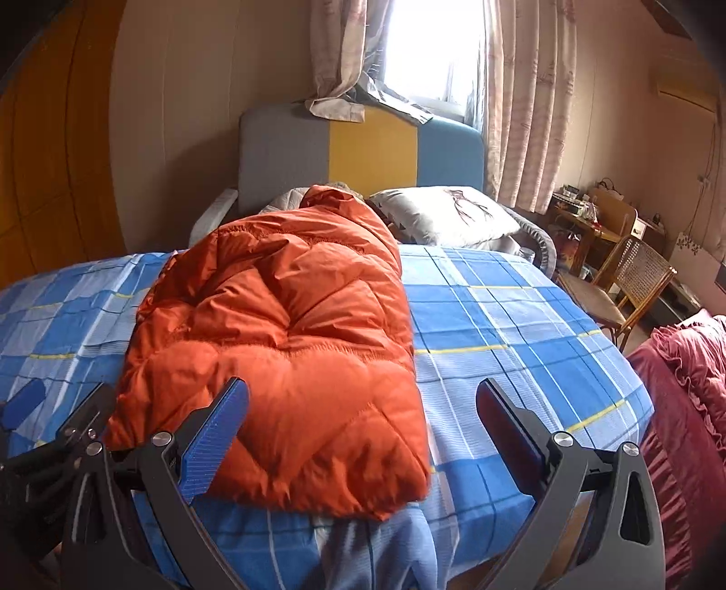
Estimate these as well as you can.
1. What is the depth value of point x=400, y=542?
about 14.6 cm
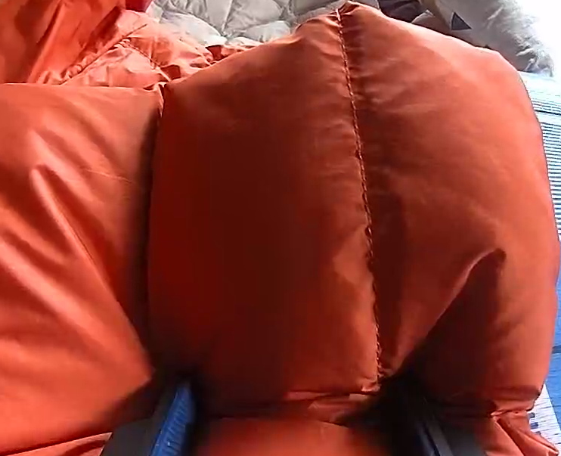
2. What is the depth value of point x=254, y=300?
about 9.3 cm
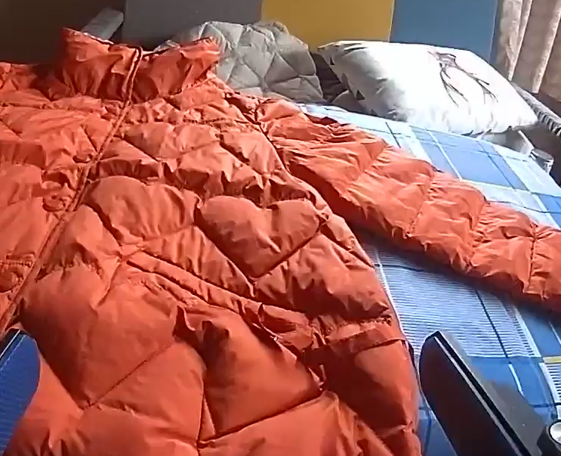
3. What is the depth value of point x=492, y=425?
about 8.2 cm
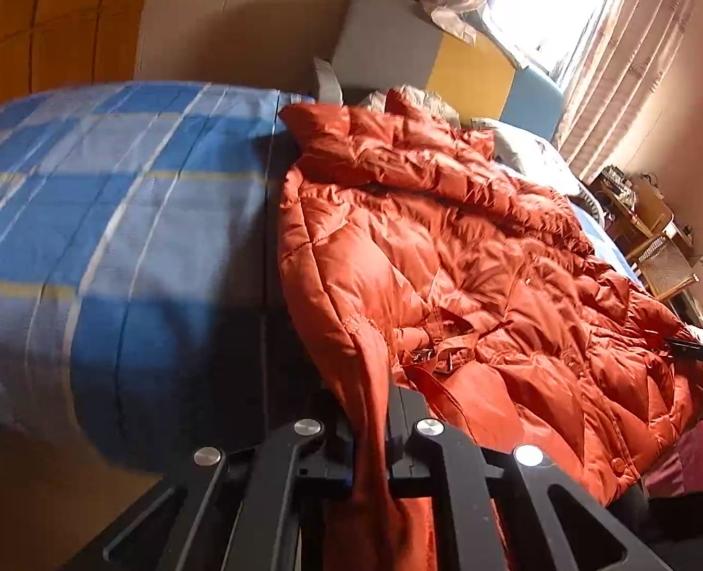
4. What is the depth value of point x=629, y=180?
about 163.1 cm
